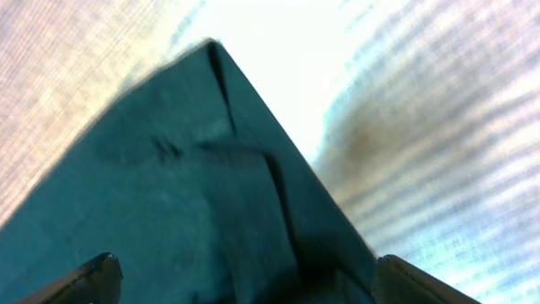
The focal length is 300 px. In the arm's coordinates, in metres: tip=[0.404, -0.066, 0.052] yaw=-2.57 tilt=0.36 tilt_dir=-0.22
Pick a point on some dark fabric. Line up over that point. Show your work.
Dark fabric: at (183, 190)
Going straight down, the gripper lands at: (276, 212)
Offset right in the picture ≈ -0.051 m
Offset up in the picture ≈ 0.007 m
Picture right, in the arm's axes = (cos(yaw), sin(yaw)) = (cos(-2.57), sin(-2.57)) = (-0.841, -0.541)
Picture up, in the arm's axes = (-sin(yaw), cos(yaw)) = (0.541, -0.841)
Move = offset right × picture right + offset up × picture up = -0.051 × (-0.841, -0.541) + 0.007 × (0.541, -0.841) = (0.047, 0.022) m
Goal = tip + move = (0.404, -0.066) + (0.047, 0.022) = (0.451, -0.044) m
Distance to move = √(0.047² + 0.022²) = 0.052 m
Lined up already (within 0.02 m)? 0.052 ≥ 0.02, so no
